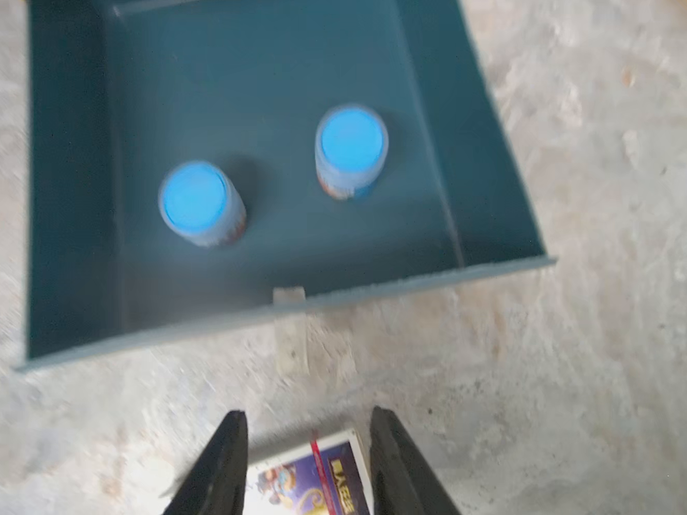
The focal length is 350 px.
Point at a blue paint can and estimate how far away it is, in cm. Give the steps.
Pixel: (204, 213)
Endpoints: (170, 229), (232, 184)
Size in pixels = sqrt((232 - 170)^2 + (229 - 184)^2) = 77 px
Physical size ≈ 3.3 cm
Distance = focal length * physical size / size in pixels = 350 * 3.3 / 77 = 15.0 cm
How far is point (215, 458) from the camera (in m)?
0.07
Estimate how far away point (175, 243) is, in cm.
19.2
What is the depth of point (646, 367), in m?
0.17
